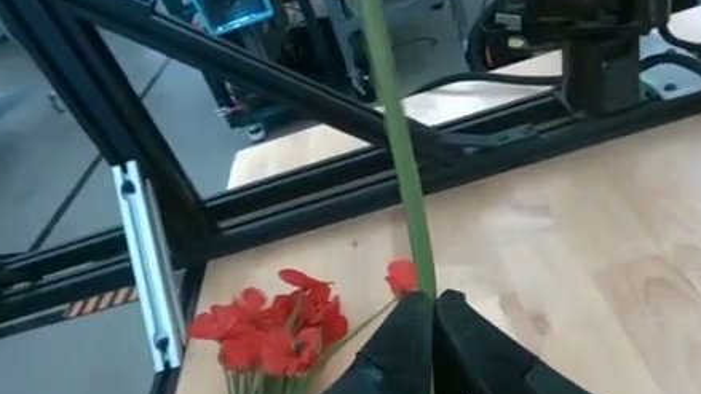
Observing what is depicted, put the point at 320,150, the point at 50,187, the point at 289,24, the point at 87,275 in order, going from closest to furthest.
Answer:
the point at 87,275 < the point at 320,150 < the point at 289,24 < the point at 50,187

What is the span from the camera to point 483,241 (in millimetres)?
354

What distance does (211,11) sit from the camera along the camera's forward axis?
219.7cm

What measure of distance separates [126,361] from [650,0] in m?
1.69

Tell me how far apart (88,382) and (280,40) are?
161.8 centimetres

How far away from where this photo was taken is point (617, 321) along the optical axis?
269 millimetres

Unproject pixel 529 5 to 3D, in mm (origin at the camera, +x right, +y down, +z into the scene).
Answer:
(125, -133, 355)

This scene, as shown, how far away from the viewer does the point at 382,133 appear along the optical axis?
38.5 centimetres

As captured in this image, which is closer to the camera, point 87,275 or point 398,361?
point 398,361

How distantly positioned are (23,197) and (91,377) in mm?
1780

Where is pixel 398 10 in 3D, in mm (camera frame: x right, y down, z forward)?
(228, -865, 2418)

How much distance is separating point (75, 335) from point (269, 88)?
1795 mm

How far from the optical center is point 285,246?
1.397ft

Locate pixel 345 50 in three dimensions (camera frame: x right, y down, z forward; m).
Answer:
(-0.016, -0.676, 2.418)

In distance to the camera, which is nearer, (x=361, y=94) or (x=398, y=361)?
(x=398, y=361)

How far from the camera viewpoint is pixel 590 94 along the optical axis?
383mm

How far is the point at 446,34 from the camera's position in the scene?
9.270 feet

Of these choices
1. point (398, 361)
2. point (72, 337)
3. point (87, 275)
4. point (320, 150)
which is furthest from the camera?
point (72, 337)

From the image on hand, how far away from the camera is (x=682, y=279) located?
10.87 inches

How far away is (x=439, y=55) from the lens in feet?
8.64

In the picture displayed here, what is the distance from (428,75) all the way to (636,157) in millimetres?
2192

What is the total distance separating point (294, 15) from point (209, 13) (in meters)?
0.39

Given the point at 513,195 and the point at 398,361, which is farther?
the point at 513,195
